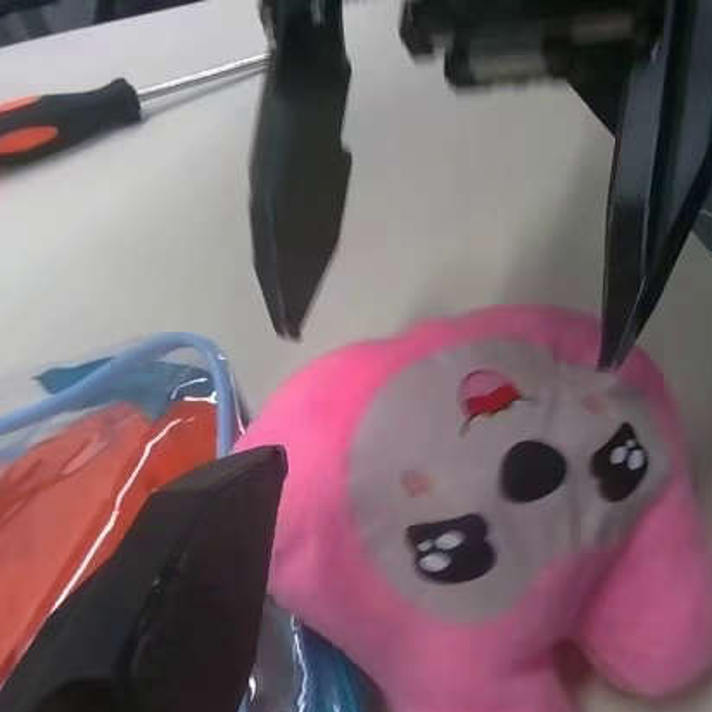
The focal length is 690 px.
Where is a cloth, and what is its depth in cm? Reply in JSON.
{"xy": [489, 508], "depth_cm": 13.9}
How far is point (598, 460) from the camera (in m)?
0.144
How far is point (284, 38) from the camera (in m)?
0.142
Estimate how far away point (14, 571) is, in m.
0.192
